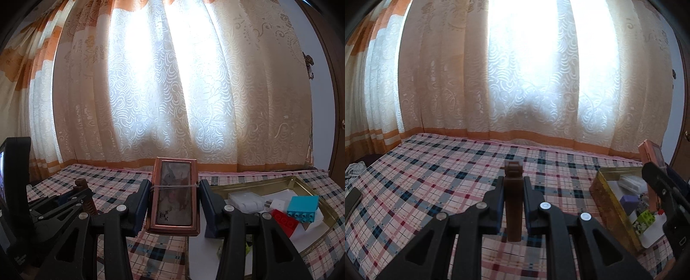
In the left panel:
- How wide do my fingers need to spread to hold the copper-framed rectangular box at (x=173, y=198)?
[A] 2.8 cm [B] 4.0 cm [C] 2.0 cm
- [B] 4.0 cm
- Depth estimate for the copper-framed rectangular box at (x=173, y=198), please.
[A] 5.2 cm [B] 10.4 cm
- [B] 10.4 cm
